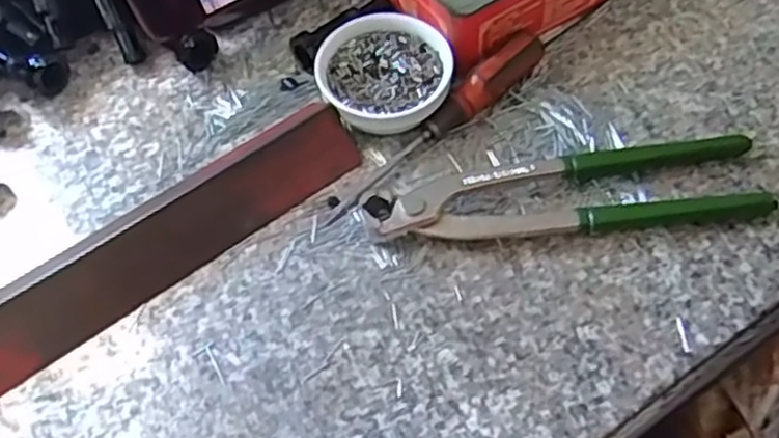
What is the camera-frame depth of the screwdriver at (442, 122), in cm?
40.5
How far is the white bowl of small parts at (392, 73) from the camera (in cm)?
42.7
